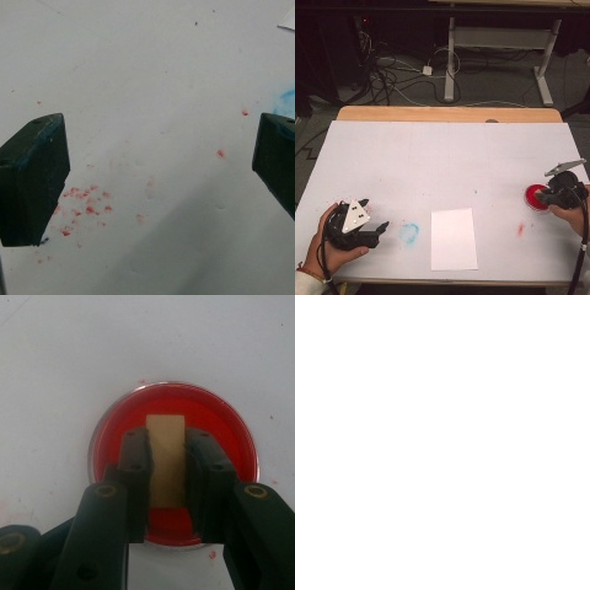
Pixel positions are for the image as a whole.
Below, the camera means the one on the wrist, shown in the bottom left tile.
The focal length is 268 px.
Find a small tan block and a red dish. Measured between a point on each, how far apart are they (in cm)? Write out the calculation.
Small tan block: at (166, 455), depth ≈ 9.9 cm
Red dish: at (228, 436), depth ≈ 12.8 cm
Offset in the image plane ≈ 3.3 cm
Depth offset = 12.8 − 9.9 = 2.9 cm
Total distance = √(offset in the image plane² + depth offset²) = √(3.3² + 2.9²) = 4.4 cm
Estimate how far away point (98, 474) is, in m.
0.119
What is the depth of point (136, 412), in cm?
12.8
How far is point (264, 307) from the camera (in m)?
0.163
